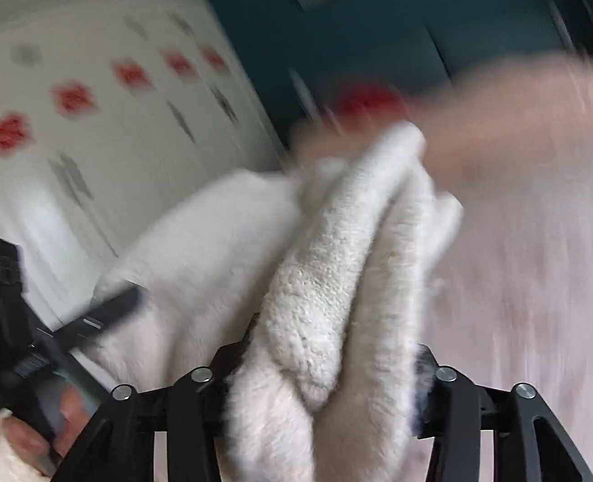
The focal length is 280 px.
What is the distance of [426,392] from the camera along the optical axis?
6.5 cm

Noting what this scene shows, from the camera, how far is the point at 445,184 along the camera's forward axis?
28.96 inches

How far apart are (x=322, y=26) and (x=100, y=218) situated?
170.5cm

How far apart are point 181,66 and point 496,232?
1.860 m

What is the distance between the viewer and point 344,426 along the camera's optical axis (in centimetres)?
6.7

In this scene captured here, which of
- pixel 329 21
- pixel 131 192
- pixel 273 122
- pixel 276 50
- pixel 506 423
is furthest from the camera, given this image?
pixel 273 122

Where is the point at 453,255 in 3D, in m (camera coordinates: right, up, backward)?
(0.307, -0.027, -0.490)

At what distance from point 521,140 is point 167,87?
1762 millimetres

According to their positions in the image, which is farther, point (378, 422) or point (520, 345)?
point (520, 345)

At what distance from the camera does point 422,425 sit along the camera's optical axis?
58 millimetres

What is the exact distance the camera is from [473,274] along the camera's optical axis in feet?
1.393

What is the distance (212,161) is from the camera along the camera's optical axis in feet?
5.267

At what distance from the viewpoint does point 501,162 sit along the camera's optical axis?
0.687 metres

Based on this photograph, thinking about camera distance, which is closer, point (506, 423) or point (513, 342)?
point (506, 423)

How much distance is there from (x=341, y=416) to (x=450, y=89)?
139.0 cm

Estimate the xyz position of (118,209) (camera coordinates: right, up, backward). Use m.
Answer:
(-0.805, 0.147, -1.080)

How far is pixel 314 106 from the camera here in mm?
1755

